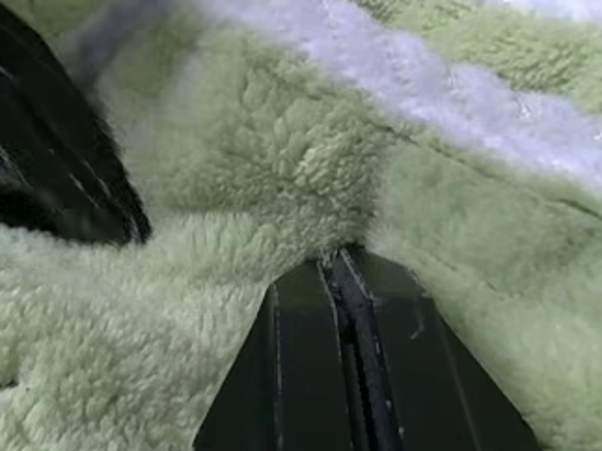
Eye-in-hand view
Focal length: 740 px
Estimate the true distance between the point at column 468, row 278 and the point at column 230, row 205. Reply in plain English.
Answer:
They're about 3.4 cm apart.
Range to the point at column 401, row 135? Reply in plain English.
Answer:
9.7 cm from the camera.
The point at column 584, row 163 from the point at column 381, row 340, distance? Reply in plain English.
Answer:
Looks like 3.3 cm.
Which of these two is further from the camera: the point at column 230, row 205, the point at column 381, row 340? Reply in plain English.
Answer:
The point at column 230, row 205 sits farther back.
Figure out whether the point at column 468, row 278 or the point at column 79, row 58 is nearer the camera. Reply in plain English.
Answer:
The point at column 468, row 278.
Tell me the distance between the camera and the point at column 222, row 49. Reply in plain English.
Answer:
10.7 cm or so.
